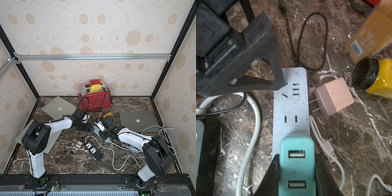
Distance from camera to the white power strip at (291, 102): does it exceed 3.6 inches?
yes
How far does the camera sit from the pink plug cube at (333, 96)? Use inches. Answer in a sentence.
Measured from the camera, the pink plug cube at (333, 96) is 5.9 inches away.
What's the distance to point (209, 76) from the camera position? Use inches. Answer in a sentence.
The camera sees point (209, 76) at a depth of 2.8 inches.
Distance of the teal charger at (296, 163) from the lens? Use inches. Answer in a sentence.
The teal charger at (296, 163) appears at a camera distance of 3.0 inches.
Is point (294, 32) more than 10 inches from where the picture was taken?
no
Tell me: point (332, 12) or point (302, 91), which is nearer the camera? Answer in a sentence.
Between point (332, 12) and point (302, 91), the one more in the foreground is point (302, 91).
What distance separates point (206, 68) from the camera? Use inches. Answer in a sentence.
As far as I can tell, point (206, 68) is 2.8 inches from the camera.
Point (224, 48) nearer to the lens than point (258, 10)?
yes
